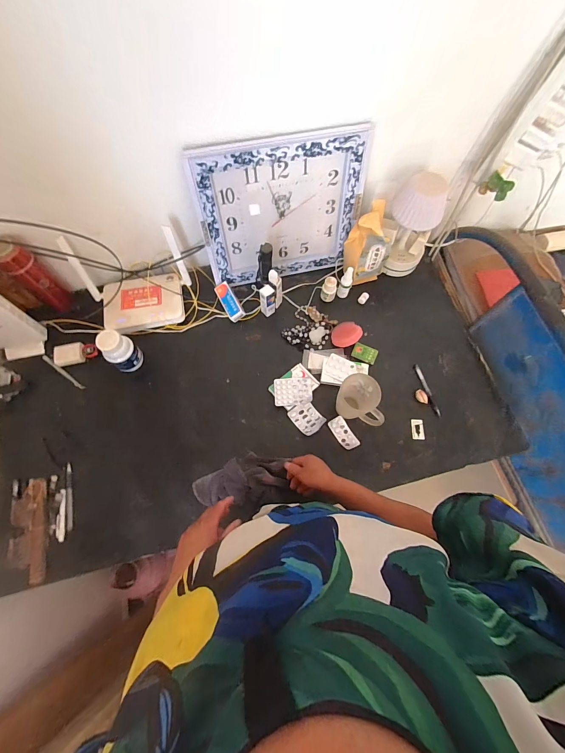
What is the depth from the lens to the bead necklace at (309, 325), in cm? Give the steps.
Edge pixels: (315, 307), (290, 345)
Real size across the line of sight: about 11.6 cm
Size in the image = sqrt((315 - 290)^2 + (345 - 307)^2) = 45 px
Focal length: about 300 px
Distance = focal length * real size / size in the image = 300 * 11.6 / 45 = 77.3 cm
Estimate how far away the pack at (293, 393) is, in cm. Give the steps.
Edge pixels: (273, 393), (312, 393)
Real size across the line of sight: about 9.0 cm
Size in the image = 312 - 273 = 39 px
Distance = focal length * real size / size in the image = 300 * 9.0 / 39 = 69.2 cm
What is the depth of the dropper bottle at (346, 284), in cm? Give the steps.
Edge pixels: (351, 267), (341, 298)
Real size across the line of sight: about 8.5 cm
Size in the image = sqrt((351 - 341)^2 + (298 - 267)^2) = 33 px
Distance = focal length * real size / size in the image = 300 * 8.5 / 33 = 77.3 cm
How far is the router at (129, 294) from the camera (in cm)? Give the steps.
Edge pixels: (57, 242), (184, 283)
Real size across the line of sight: about 32.2 cm
Size in the image = sqrt((184 - 57)^2 + (283 - 242)^2) = 133 px
Distance = focal length * real size / size in the image = 300 * 32.2 / 133 = 72.6 cm
